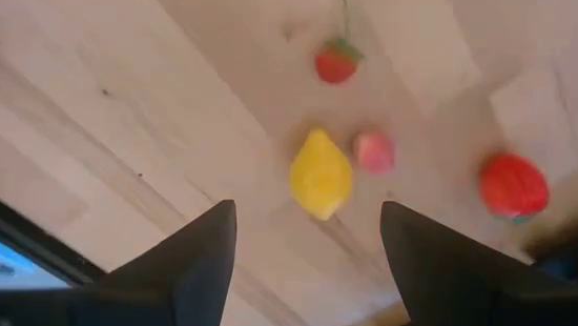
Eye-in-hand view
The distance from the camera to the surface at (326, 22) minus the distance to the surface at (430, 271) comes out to 0.132 metres.
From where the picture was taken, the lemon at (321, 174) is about 0.220 metres away.
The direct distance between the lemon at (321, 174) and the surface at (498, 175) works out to 0.138 metres.
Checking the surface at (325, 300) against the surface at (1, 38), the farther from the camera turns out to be the surface at (325, 300).
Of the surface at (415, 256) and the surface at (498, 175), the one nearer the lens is the surface at (415, 256).
